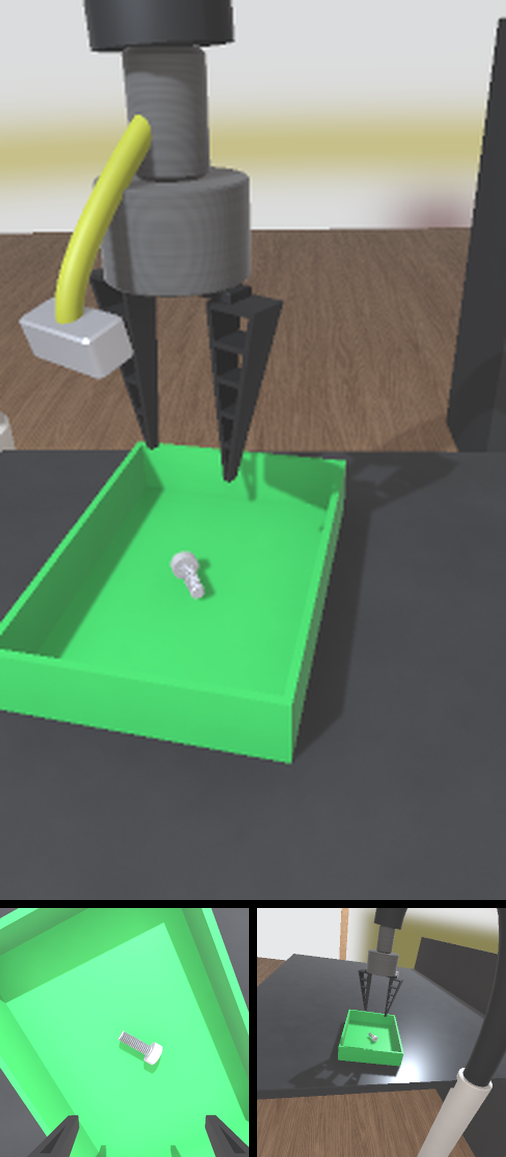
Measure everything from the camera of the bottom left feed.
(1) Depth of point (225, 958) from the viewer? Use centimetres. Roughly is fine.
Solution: about 14 centimetres
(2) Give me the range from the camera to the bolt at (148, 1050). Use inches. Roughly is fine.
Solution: about 8 inches
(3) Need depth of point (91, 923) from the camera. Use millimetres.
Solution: about 182 millimetres
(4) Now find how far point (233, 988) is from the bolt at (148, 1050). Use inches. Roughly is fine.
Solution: about 3 inches
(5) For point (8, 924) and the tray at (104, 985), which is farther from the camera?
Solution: the tray at (104, 985)
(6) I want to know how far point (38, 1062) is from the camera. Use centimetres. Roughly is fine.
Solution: about 21 centimetres
